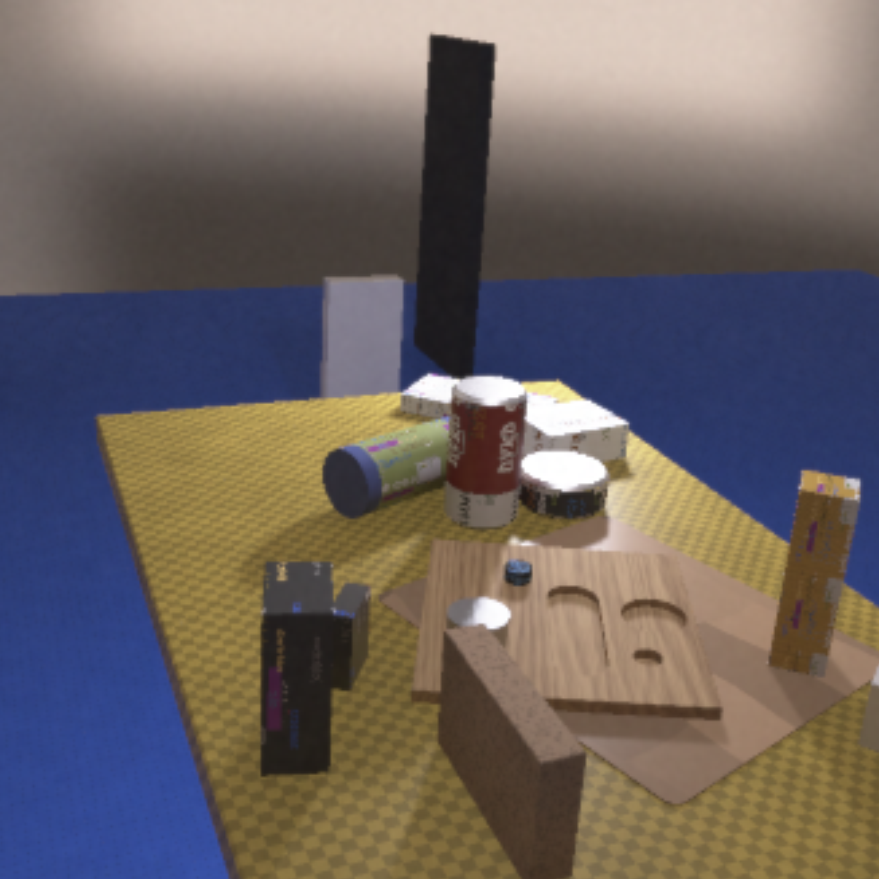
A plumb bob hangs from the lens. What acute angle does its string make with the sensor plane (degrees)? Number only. 22
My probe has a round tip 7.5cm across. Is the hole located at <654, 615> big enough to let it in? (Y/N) N
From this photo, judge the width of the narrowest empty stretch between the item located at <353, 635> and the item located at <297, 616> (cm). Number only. 2.4
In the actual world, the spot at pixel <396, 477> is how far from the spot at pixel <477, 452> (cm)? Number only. 7.8
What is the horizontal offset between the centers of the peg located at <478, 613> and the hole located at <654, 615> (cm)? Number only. 14.1
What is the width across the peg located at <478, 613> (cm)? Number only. 4.4
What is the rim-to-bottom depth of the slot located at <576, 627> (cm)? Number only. 0.7
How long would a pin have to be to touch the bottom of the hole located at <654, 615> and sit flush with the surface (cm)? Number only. 0.7
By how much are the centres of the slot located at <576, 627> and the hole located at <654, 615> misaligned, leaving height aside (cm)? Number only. 6.5
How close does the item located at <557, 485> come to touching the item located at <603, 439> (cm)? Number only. 2.6
